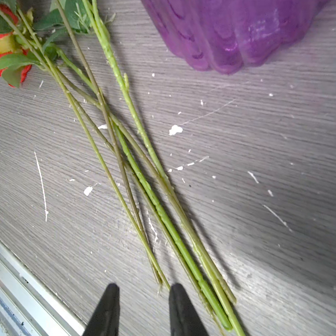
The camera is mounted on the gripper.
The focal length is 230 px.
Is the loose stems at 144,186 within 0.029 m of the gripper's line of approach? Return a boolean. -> true
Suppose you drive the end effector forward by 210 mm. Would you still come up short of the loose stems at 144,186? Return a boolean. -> false
